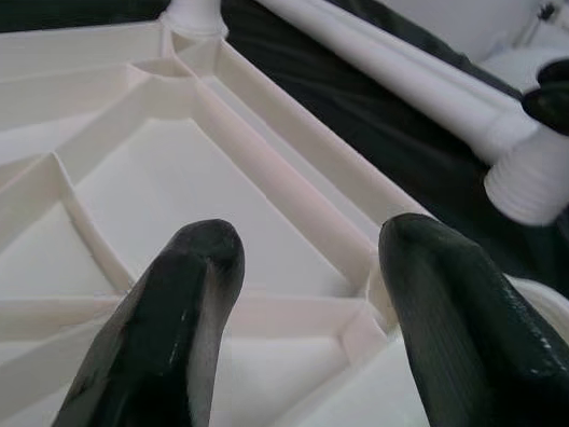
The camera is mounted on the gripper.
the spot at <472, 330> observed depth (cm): 6.4
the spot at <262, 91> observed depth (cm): 32.4
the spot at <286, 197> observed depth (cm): 25.6
